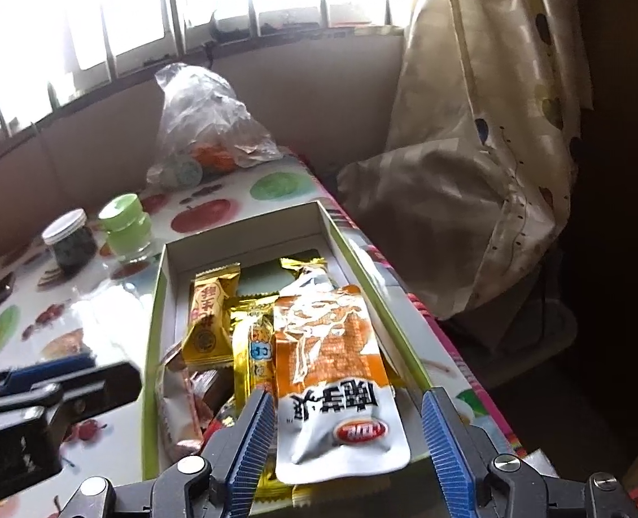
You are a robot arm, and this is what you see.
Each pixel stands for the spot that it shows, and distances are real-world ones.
pixel x=151, y=402 to pixel x=593, y=351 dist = 35 inches
pixel x=112, y=210 depth beyond pixel x=151, y=402 = 7 inches
farther from lens, pixel x=593, y=351 or pixel x=487, y=282 = pixel x=593, y=351
sensor-to-pixel x=453, y=62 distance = 22 inches
depth at pixel x=599, y=198 = 21 inches
pixel x=617, y=402 z-depth = 21 inches
point-to-point distance pixel x=487, y=282–pixel x=599, y=198 = 14 inches
